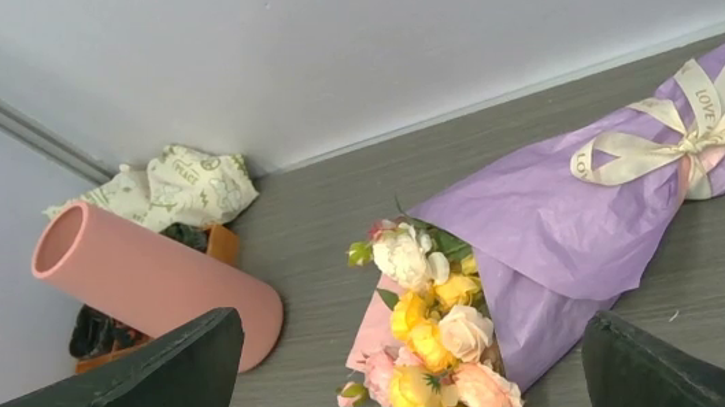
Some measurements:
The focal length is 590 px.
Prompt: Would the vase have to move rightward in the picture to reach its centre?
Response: Yes

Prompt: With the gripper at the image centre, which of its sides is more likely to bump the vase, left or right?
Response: Left

